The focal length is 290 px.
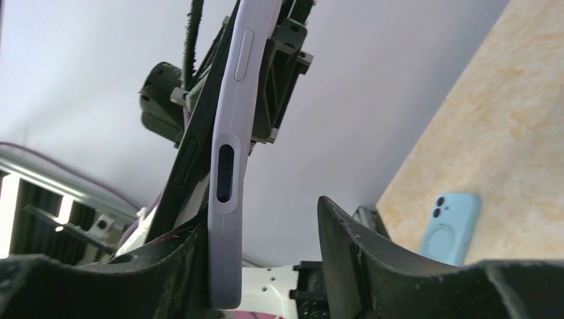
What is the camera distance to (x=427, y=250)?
0.406 metres

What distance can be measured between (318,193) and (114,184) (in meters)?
0.529

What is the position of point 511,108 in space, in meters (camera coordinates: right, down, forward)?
(0.311, -0.072, 0.385)

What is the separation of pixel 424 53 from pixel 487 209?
366mm

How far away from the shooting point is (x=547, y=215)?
0.284 meters

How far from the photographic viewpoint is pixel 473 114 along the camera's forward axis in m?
0.456

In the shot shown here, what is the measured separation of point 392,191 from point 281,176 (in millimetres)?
255

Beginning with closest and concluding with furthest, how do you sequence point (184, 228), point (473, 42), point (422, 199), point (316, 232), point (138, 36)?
point (184, 228), point (422, 199), point (473, 42), point (138, 36), point (316, 232)

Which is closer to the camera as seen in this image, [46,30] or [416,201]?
[416,201]

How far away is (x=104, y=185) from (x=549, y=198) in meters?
0.870

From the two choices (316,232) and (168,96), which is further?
(316,232)

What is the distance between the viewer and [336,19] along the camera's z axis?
1.888 feet

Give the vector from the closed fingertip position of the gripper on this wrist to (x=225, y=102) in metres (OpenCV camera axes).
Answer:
(-0.015, -0.040, -0.051)

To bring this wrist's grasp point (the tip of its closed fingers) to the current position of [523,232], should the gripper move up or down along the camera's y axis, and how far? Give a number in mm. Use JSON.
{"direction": "down", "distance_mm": 55}

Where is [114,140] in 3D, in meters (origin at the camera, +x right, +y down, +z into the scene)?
(-0.413, -0.051, 0.702)

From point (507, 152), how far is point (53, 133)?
0.927 m

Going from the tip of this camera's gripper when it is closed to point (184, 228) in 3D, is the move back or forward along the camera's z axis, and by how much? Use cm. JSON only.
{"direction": "back", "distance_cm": 5.0}

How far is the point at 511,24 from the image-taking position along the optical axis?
0.461 m

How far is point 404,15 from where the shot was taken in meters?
0.564

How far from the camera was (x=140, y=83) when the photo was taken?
648 millimetres

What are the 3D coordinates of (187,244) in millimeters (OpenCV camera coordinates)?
(-28, 25, 85)

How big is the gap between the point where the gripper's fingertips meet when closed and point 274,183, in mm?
562

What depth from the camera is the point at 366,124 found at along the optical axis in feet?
2.110

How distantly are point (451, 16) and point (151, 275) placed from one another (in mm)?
688

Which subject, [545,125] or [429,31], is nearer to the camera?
[545,125]

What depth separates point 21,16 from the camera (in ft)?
2.026

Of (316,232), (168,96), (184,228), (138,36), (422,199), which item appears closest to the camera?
(184,228)
